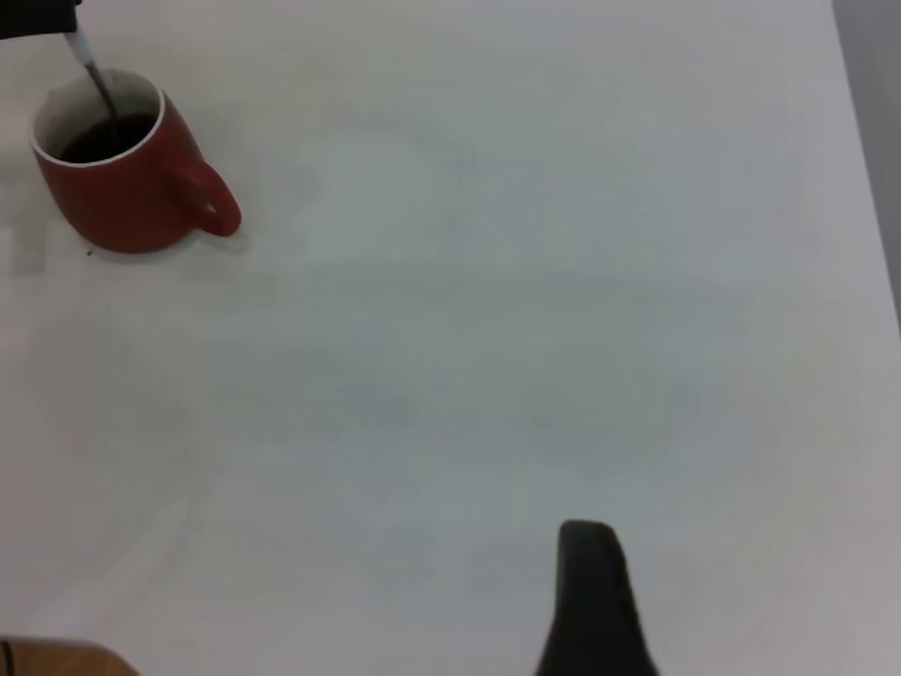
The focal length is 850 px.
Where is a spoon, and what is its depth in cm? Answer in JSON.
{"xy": [96, 85], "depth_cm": 55.0}
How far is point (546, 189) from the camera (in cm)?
60.3
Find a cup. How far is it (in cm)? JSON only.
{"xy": [120, 176], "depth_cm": 51.1}
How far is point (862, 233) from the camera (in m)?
0.583
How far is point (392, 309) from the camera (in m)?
0.556
